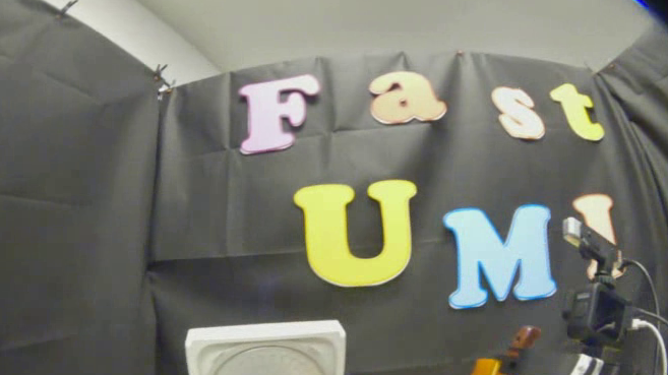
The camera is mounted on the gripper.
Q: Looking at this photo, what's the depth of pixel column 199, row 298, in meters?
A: 0.882 meters
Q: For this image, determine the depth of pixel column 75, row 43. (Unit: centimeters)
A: 73.4 centimeters
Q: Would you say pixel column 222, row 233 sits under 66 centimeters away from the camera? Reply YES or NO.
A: NO
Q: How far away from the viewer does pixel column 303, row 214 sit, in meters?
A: 0.965 meters
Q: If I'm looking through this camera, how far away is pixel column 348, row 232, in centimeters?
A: 93.4 centimeters
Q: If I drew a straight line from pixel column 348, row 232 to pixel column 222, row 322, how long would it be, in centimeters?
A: 49.1 centimeters
